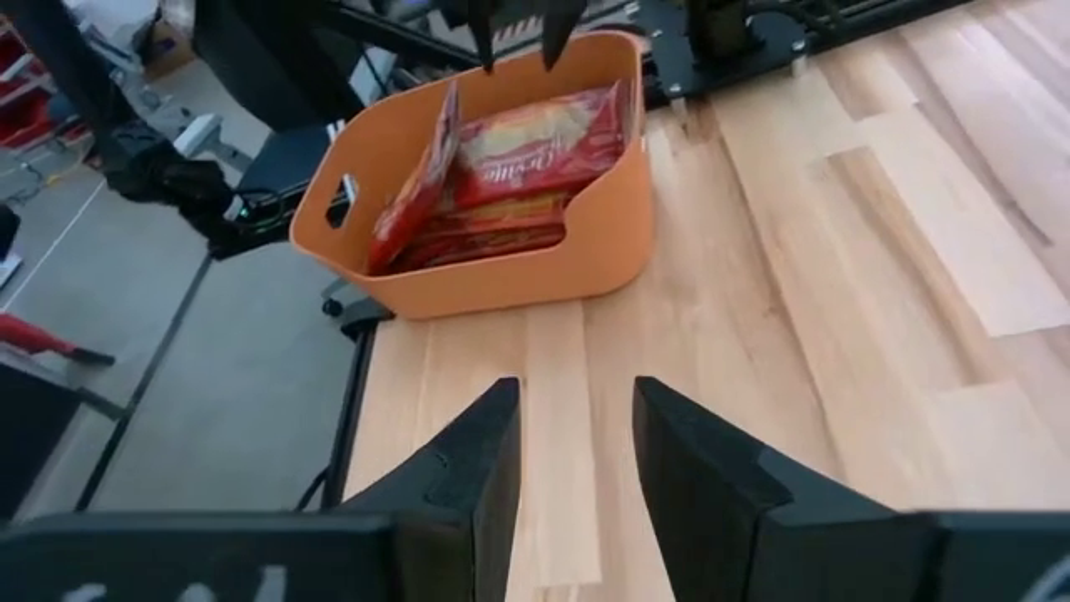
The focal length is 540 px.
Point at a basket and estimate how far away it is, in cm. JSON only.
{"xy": [596, 260], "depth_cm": 37.3}
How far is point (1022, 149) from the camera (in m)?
0.355
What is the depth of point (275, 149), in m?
1.479
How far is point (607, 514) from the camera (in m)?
0.322
